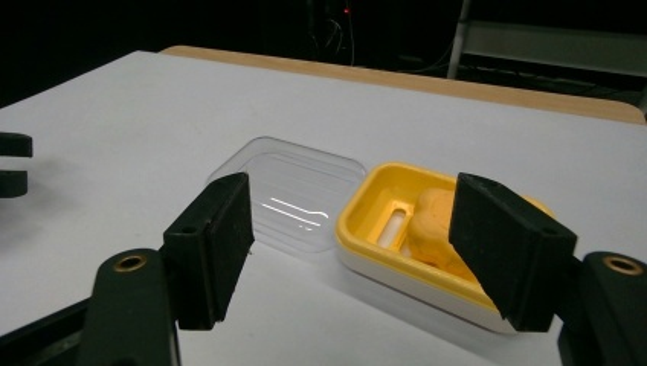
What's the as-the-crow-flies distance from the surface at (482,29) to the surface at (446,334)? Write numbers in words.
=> One thousand five hundred fifteen millimetres.
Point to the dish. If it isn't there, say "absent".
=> (374,249)
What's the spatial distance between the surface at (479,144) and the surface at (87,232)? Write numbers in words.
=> Three hundred seventy-three millimetres.
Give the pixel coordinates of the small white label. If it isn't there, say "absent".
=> absent
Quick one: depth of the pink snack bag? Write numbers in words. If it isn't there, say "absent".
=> absent
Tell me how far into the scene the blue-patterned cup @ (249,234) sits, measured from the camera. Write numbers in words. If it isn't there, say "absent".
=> absent
